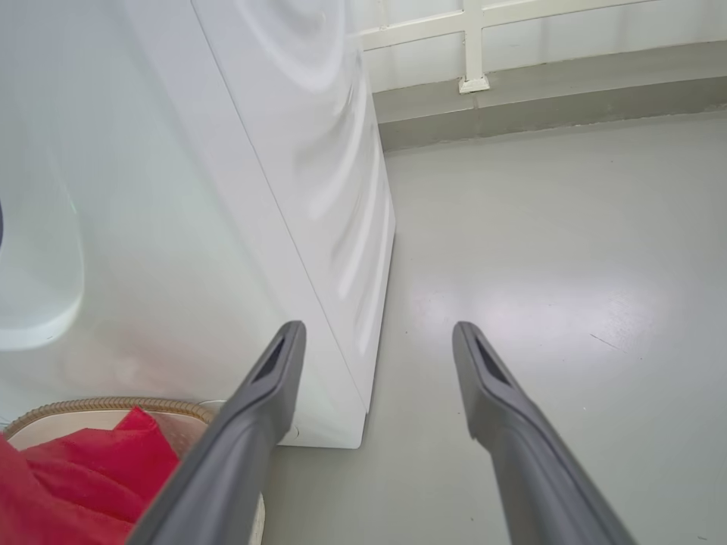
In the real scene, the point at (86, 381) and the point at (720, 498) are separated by 23.1 inches, point to point.
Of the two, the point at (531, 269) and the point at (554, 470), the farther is the point at (531, 269).
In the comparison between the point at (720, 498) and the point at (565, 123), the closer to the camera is the point at (720, 498).
